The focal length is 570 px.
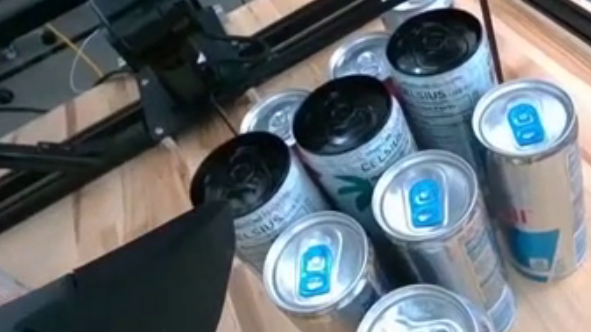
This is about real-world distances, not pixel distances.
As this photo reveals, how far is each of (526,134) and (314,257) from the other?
0.390 ft

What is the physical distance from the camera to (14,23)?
0.979m

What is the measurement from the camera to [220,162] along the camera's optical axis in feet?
0.997

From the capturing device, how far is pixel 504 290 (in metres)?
0.316

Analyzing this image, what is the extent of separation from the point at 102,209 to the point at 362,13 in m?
0.362

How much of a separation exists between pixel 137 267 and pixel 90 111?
75.0 centimetres

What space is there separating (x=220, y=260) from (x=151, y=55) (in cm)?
54.9

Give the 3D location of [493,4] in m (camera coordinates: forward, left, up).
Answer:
(0.602, -0.222, 0.182)

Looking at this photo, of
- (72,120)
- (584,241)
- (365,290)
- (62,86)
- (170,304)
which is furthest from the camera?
(62,86)

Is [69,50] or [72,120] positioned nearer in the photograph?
[72,120]

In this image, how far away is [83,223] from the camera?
65.0 centimetres

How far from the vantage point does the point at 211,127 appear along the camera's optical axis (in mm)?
667

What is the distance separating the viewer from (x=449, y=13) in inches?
12.17

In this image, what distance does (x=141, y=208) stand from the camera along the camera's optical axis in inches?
24.75

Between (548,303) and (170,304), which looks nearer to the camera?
(170,304)

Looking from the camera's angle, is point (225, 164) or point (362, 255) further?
point (225, 164)

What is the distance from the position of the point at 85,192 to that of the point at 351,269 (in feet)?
1.624

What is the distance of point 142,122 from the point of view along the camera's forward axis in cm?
69.7

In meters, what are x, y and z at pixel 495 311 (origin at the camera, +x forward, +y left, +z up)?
(0.318, -0.115, -0.084)

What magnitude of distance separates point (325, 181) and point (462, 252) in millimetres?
79

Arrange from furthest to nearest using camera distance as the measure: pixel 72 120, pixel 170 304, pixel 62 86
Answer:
pixel 62 86 > pixel 72 120 > pixel 170 304

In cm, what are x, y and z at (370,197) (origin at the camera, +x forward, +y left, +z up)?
(29.7, -4.0, -1.6)

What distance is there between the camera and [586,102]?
46.8 centimetres
